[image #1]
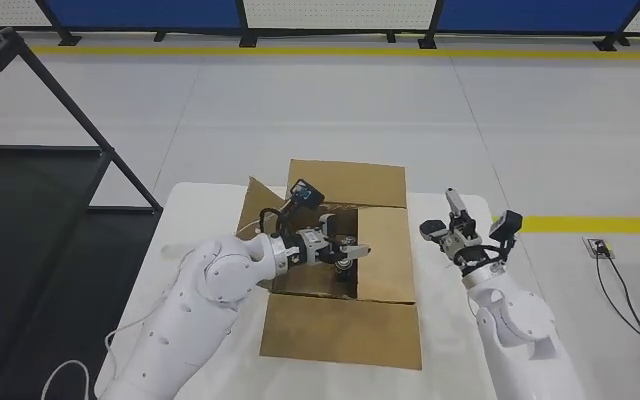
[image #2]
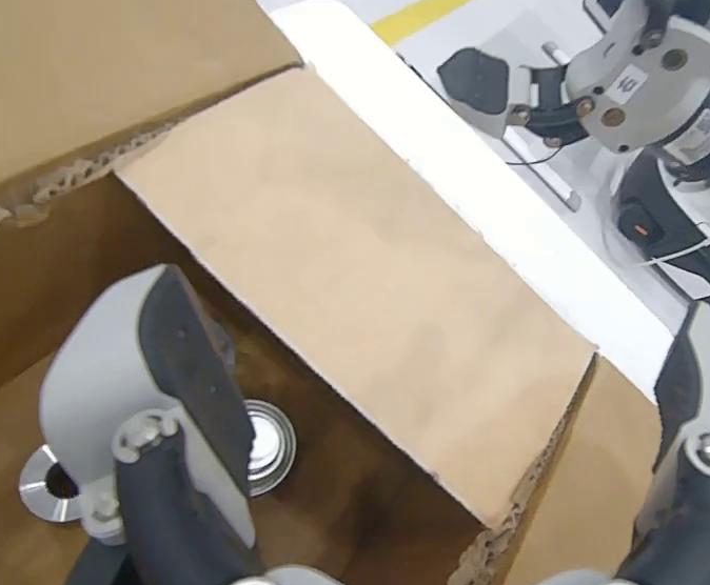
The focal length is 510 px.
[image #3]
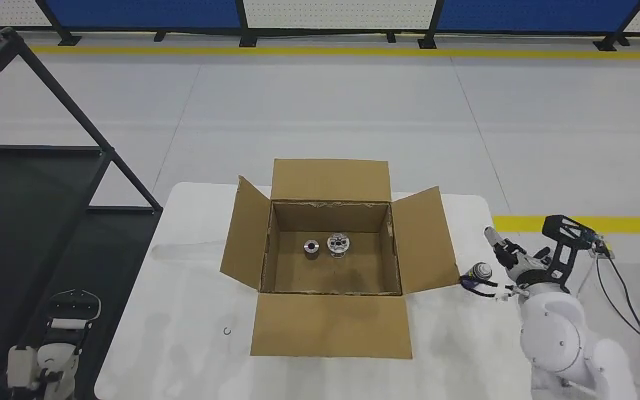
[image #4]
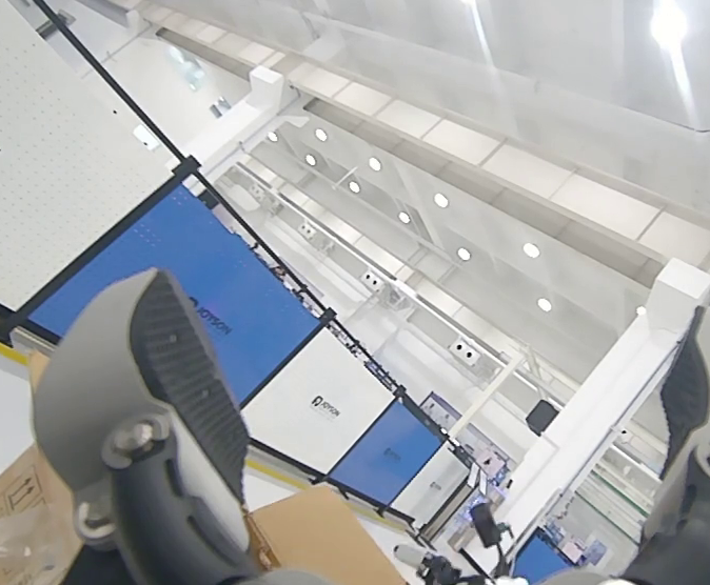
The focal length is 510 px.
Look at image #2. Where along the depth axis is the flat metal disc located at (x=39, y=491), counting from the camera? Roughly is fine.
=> 27 centimeters
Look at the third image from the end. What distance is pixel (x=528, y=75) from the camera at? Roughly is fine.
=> 27 centimeters
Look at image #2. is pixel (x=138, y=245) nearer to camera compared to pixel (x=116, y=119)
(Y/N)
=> N
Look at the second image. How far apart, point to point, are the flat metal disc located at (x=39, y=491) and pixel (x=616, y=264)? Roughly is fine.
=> 179 centimeters
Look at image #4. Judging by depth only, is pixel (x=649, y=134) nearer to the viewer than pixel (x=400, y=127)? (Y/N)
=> Y
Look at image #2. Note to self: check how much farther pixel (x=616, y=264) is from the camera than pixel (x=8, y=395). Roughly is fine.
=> 138 centimeters
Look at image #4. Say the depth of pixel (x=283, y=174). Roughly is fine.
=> 1302 centimeters
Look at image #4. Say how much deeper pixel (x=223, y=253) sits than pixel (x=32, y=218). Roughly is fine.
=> 63 centimeters
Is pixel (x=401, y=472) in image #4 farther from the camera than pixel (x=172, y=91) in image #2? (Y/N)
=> Y
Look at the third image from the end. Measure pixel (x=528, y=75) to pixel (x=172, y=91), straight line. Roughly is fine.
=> 18 centimeters
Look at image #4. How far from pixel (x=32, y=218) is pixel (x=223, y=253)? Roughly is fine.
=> 92 centimeters
